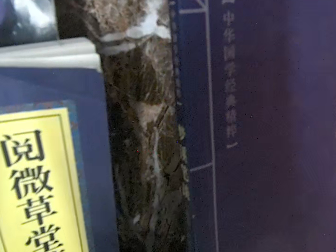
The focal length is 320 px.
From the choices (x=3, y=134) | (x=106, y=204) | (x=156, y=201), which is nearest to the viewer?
(x=3, y=134)

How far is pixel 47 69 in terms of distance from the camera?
94 mm

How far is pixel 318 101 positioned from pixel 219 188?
5.6 centimetres

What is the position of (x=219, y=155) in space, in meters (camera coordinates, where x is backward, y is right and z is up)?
(-0.111, 0.019, -0.009)

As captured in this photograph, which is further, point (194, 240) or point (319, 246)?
point (319, 246)

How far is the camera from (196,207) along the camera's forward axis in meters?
0.112

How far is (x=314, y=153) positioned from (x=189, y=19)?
0.084m

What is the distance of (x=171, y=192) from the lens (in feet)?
0.597

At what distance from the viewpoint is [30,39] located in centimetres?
11.0

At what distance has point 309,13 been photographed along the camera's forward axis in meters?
0.114

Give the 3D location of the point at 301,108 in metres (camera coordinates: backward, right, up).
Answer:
(-0.125, 0.055, 0.007)

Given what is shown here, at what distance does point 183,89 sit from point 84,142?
39 millimetres

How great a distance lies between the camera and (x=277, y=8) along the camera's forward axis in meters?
0.106

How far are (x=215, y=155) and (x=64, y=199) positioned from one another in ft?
0.188

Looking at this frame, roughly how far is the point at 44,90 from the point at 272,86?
7.8 cm

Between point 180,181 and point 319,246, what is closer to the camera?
point 319,246

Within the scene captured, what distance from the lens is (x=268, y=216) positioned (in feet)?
0.428

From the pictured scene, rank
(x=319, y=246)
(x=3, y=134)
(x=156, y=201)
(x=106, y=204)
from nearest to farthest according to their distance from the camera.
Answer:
(x=3, y=134) < (x=106, y=204) < (x=319, y=246) < (x=156, y=201)

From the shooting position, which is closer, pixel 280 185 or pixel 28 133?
pixel 28 133

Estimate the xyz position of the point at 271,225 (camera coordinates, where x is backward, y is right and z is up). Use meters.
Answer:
(-0.133, 0.044, -0.039)

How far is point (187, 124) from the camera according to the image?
10.2 cm

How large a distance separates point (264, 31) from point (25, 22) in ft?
0.268

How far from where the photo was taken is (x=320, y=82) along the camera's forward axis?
12.6 cm
